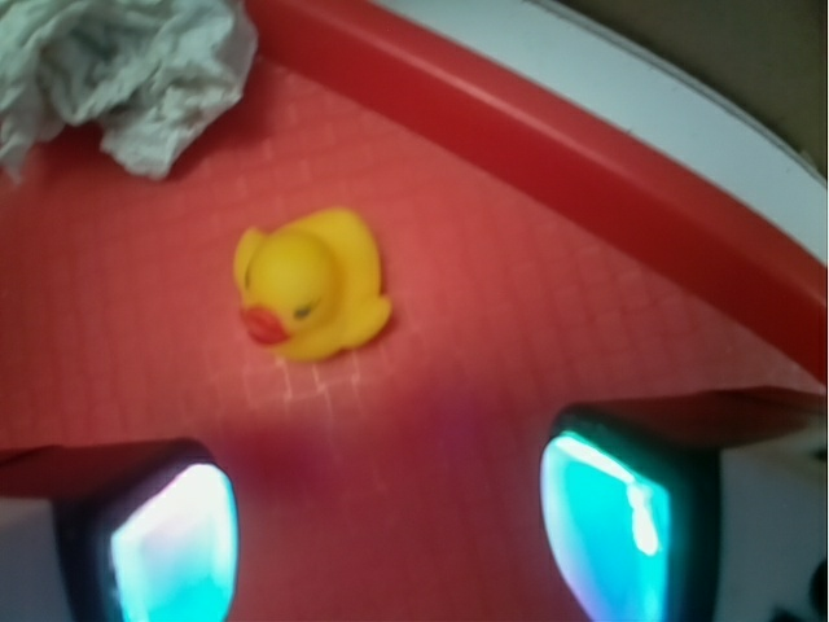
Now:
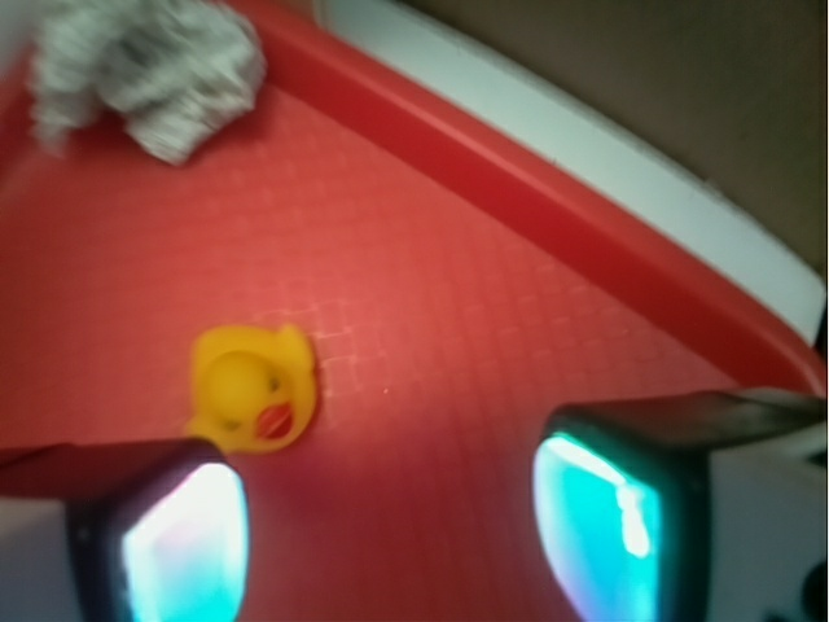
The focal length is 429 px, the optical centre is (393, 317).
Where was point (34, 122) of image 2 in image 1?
out of view
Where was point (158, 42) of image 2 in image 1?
[121, 27]
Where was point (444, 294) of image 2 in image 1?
[508, 318]
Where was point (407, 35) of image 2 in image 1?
out of view
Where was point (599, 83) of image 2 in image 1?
[680, 30]
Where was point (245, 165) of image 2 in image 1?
[248, 170]
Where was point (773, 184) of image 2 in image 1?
out of view
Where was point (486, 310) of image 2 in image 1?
[561, 334]
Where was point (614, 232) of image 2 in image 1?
[726, 230]
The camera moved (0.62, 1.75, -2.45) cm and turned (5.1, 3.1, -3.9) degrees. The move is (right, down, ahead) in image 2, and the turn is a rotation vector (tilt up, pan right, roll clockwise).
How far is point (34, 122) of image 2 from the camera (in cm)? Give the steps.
In image 1: out of view, so can't triangulate
Depth ≈ 12.6 cm
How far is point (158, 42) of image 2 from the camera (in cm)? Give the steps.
In image 1: (121, 27)
Lens distortion: too large to triangulate
Depth ≈ 11.0 cm
